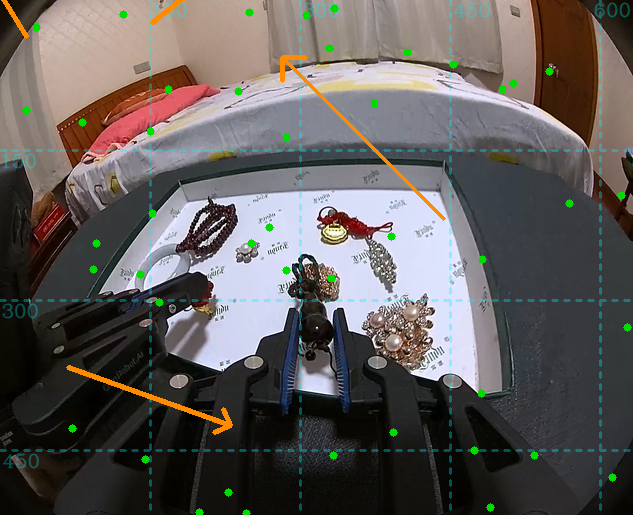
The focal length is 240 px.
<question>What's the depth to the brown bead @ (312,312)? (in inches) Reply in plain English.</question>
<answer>4.8 inches or so.</answer>
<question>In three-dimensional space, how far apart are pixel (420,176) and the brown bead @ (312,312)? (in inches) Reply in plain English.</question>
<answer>About 7.1 inches.</answer>
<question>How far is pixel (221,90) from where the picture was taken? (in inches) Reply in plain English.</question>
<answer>57.0 inches or so.</answer>
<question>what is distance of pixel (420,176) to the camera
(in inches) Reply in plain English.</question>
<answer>8.6 inches or so.</answer>
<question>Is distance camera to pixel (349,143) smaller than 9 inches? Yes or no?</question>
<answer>no</answer>
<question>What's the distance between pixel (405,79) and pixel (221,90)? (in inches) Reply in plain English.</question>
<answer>It comes to 62.9 inches.</answer>
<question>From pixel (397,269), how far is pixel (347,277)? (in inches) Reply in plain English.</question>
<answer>I get 1.5 inches.</answer>
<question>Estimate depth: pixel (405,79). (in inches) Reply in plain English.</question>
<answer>Pixel (405,79) sits about 18.0 inches away.</answer>
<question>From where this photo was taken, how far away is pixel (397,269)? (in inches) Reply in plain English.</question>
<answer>It's 6.7 inches away.</answer>
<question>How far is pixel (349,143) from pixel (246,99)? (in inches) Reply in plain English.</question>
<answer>About 16.2 inches apart.</answer>
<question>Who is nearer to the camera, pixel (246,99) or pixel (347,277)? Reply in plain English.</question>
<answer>Pixel (347,277) is nearer the lens.</answer>
